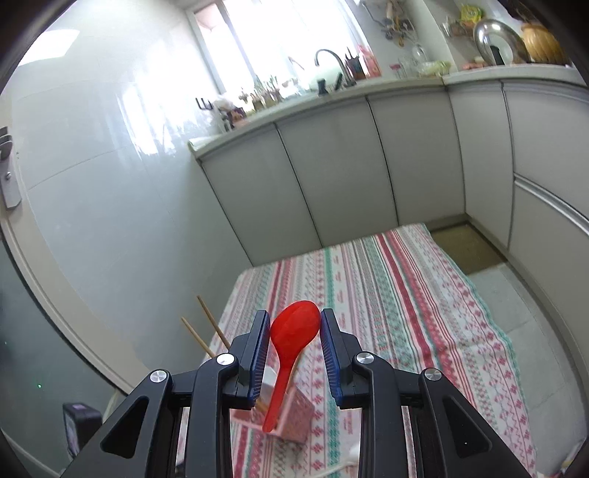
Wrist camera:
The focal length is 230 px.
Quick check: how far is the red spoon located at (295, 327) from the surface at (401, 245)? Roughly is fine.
21 inches
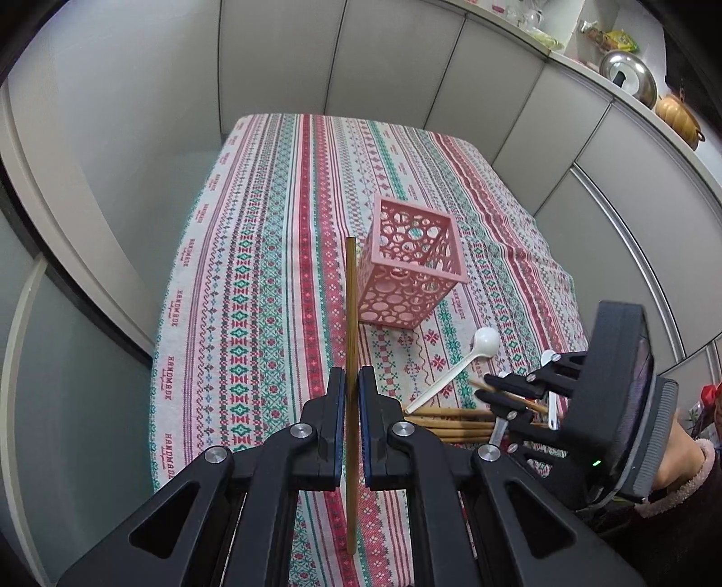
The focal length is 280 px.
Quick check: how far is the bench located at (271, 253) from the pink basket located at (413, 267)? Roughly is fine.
7 inches
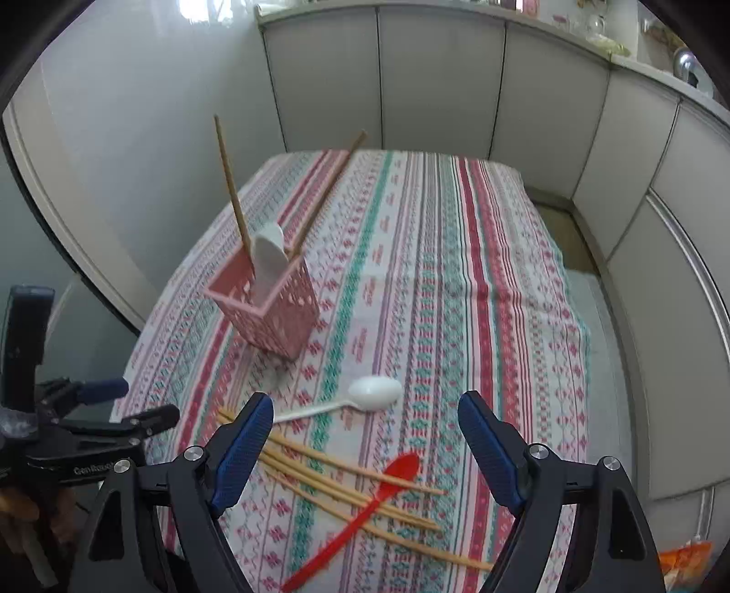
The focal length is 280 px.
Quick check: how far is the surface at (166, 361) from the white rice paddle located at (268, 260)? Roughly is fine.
8 inches
